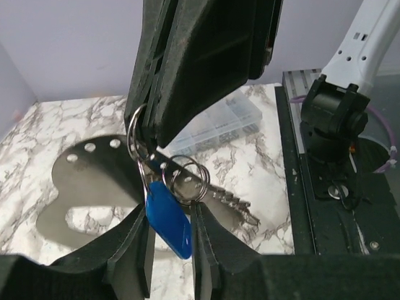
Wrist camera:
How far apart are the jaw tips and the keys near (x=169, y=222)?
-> 22 mm.
